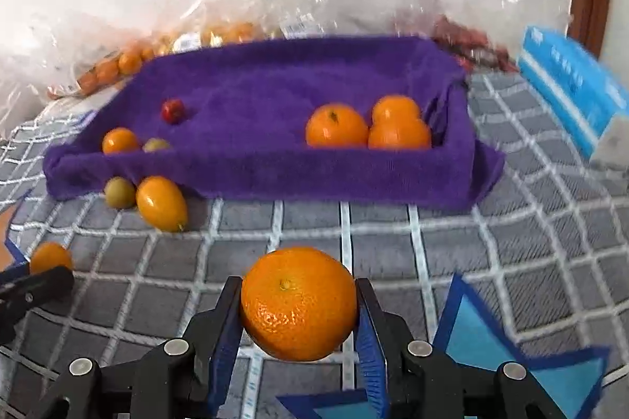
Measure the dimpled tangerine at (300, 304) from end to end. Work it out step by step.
True size ≈ 3.8 cm
Endpoints: (240, 304), (357, 304)
Size in the image = 357 - 240 = 117 px
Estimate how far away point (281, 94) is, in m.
0.304
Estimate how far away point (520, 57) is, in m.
0.272
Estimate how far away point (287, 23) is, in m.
0.358
